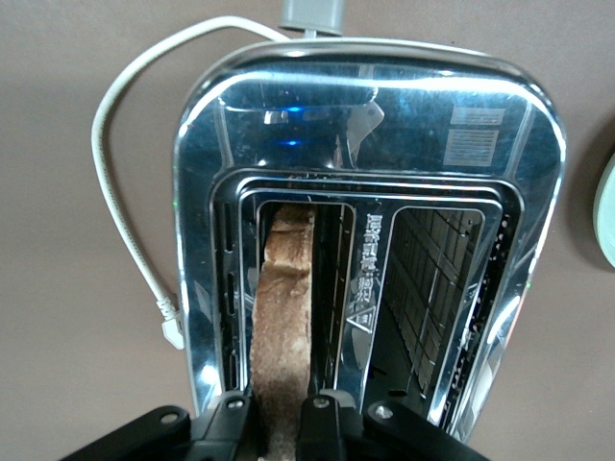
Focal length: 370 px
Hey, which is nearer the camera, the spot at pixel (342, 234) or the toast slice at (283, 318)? The toast slice at (283, 318)
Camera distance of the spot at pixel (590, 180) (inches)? 13.2 in
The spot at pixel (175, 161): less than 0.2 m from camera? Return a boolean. True
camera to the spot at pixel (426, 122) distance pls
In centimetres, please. 12.7 cm
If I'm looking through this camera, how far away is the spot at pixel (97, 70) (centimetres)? 27.9 cm
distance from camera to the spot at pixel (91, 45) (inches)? 10.7 in
